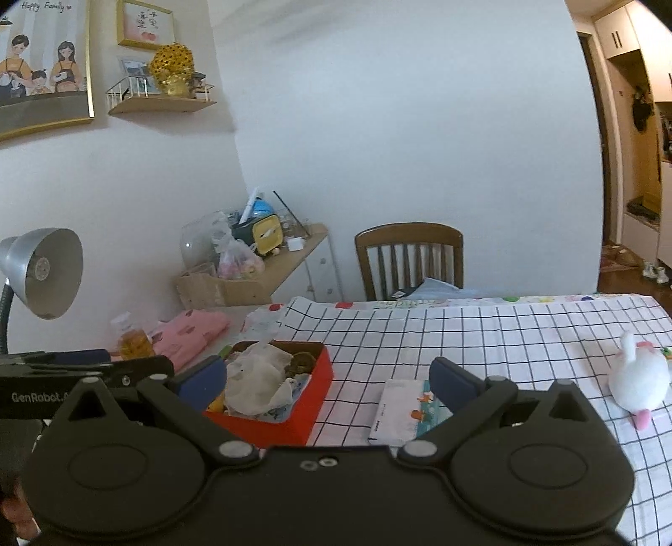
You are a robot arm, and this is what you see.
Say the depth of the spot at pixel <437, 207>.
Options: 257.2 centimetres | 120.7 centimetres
120.7 centimetres
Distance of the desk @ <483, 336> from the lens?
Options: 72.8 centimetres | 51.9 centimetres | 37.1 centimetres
51.9 centimetres
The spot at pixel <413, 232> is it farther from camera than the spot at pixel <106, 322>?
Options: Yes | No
Yes
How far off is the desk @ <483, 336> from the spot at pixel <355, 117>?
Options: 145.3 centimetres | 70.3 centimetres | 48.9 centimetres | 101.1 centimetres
101.1 centimetres
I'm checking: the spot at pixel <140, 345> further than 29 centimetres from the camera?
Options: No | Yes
Yes
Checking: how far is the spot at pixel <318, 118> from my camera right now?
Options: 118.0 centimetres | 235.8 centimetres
118.0 centimetres
